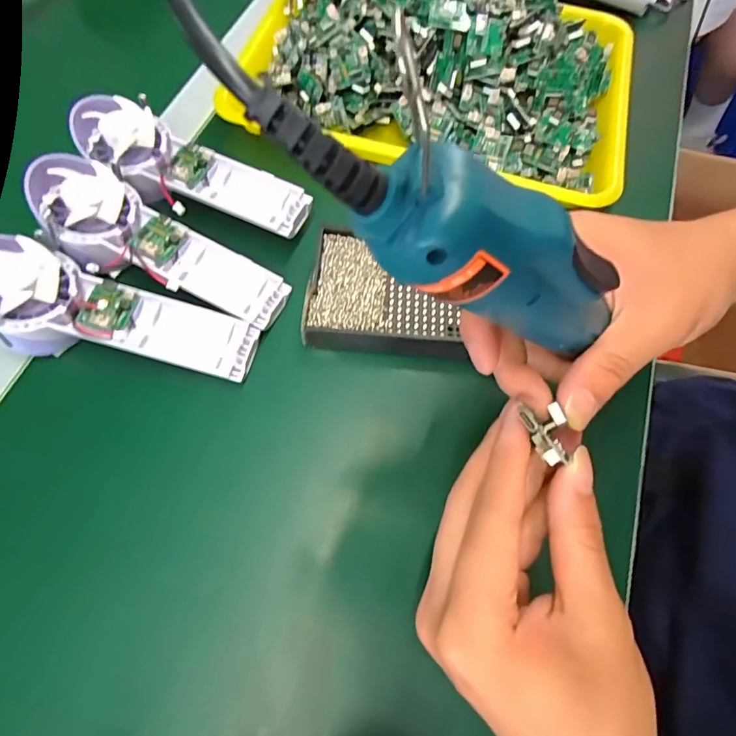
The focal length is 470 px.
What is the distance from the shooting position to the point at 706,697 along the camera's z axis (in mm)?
277

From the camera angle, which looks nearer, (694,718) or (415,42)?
(694,718)

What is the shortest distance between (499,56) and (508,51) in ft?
0.060

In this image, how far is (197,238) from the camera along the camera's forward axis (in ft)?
1.082

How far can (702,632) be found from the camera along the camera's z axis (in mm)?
293

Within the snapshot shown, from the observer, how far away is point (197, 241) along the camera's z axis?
33.0cm

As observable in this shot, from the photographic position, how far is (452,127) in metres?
0.384

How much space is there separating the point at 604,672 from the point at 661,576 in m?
0.245

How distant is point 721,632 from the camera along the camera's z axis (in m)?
0.279

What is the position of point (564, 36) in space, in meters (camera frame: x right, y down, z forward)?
(0.165, -0.279, 0.391)

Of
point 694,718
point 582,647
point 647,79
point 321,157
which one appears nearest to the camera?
point 321,157

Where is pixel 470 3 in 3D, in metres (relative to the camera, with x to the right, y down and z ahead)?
(0.084, -0.299, 0.383)

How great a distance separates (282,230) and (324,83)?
0.144 meters

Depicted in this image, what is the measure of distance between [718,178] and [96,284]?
3.347ft

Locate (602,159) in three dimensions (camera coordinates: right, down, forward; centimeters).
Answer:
(19.1, -16.9, 37.9)

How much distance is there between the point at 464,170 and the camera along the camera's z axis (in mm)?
113

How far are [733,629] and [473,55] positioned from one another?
437mm

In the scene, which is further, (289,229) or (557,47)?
(557,47)

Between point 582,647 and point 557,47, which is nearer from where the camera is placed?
point 582,647

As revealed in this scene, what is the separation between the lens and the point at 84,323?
290 millimetres

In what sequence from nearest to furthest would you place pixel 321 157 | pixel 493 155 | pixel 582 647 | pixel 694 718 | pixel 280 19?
1. pixel 321 157
2. pixel 582 647
3. pixel 694 718
4. pixel 493 155
5. pixel 280 19

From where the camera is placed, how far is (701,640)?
0.292 metres

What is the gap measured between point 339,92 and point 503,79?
0.432 ft
